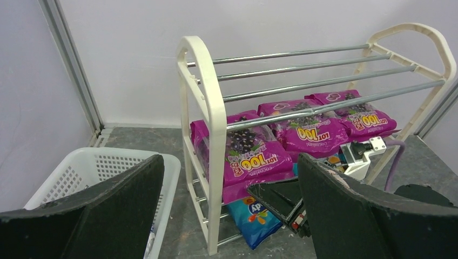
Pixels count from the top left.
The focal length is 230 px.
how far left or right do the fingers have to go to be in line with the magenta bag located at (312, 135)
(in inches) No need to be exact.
Right: 6 in.
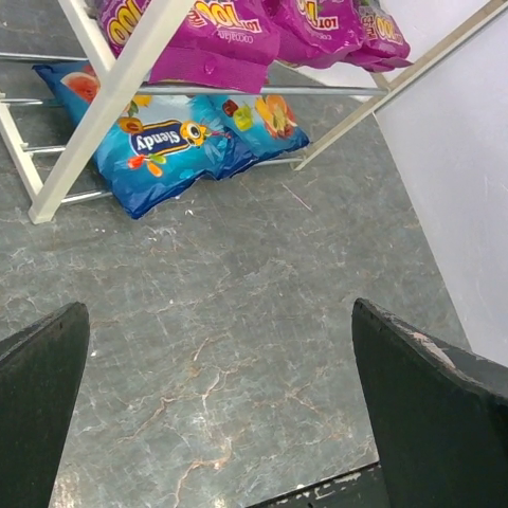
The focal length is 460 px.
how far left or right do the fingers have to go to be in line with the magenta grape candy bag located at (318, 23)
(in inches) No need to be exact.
Right: 4 in.
